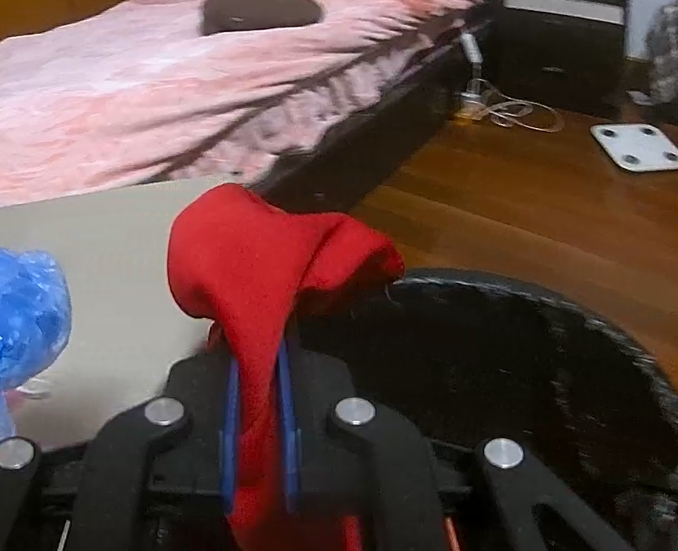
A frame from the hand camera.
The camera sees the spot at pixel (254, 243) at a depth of 12 centimeters.
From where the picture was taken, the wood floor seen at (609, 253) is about 105 centimeters away.
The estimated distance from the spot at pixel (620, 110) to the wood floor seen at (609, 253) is 83 centimeters.
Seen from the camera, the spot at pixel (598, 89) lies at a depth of 147 centimeters.
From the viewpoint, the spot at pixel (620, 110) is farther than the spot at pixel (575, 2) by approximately 21 centimeters.
